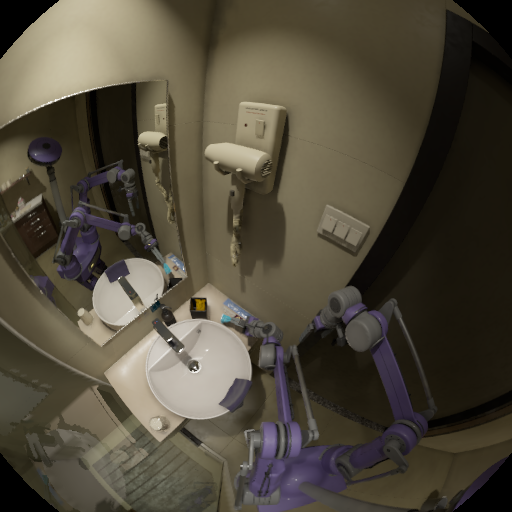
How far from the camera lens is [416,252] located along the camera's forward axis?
41.2 centimetres

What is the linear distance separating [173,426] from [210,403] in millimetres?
205

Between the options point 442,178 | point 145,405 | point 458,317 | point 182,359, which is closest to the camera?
point 442,178

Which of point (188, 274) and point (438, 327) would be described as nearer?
point (438, 327)

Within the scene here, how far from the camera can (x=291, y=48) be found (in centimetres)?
25.7

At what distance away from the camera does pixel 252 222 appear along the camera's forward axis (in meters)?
0.64

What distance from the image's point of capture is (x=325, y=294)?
0.61 m

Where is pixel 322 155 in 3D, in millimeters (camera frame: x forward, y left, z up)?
(391, -154, 232)

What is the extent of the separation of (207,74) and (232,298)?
1016mm

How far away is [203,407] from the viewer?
625 mm

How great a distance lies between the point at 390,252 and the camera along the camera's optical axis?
1.313 ft

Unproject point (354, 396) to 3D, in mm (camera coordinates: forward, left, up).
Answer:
(1011, -705, -1005)

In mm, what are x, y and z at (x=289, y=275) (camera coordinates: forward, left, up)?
(673, -117, -68)

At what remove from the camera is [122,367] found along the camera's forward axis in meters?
0.67

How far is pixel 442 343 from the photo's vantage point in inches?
17.54

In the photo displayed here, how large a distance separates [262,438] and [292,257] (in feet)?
1.70

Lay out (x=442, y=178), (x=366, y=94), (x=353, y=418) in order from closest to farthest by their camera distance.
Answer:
(x=366, y=94) → (x=442, y=178) → (x=353, y=418)

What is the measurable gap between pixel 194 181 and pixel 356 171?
53.6cm

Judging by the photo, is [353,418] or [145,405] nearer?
[145,405]

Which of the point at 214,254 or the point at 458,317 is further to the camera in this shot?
the point at 214,254

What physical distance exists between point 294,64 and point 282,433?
80.6 cm

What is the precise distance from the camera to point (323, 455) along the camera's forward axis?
0.47 meters

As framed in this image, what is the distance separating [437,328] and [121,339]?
1.28 m
